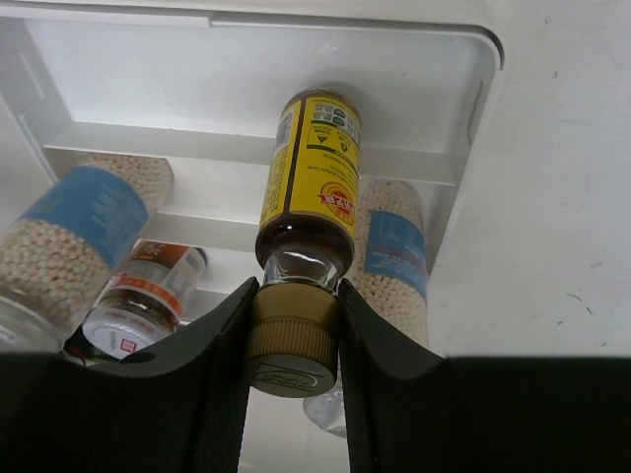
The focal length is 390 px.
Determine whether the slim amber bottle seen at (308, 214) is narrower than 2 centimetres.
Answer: No.
